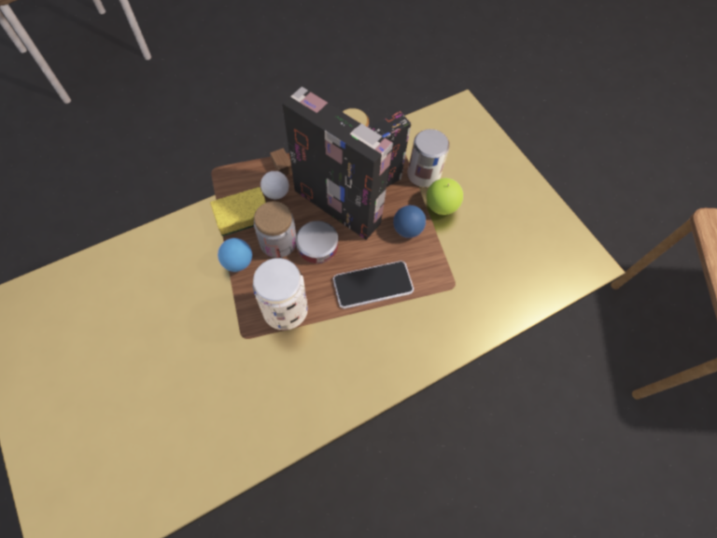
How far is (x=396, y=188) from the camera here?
3.576 feet

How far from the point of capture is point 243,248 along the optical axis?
947 millimetres

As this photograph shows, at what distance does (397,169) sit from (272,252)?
319 mm

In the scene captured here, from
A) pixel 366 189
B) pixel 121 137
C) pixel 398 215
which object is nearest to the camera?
pixel 366 189

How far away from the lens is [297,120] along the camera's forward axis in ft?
2.796

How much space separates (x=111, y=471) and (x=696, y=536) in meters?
1.548

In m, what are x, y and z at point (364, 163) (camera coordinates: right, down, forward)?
(0.010, -0.174, 0.819)

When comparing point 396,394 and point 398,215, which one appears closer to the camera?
point 396,394

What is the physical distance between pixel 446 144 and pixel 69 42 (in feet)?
6.519

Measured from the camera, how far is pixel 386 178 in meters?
0.898

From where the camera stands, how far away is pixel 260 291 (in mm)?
816

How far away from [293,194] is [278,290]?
32.3 centimetres

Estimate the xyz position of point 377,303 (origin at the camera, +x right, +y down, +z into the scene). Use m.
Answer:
(0.038, 0.067, 0.970)

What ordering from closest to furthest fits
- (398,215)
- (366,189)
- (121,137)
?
(366,189) < (398,215) < (121,137)

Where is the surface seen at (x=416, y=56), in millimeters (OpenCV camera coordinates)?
(259, -940, 2193)

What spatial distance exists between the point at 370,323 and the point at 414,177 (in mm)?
341

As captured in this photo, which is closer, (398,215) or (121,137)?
(398,215)

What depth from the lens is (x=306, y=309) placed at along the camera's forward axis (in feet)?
3.076

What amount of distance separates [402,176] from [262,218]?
1.146 feet

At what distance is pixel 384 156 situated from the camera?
2.690 feet

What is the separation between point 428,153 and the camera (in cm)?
99.6

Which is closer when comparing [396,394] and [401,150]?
[396,394]

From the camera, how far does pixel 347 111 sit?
1021 mm
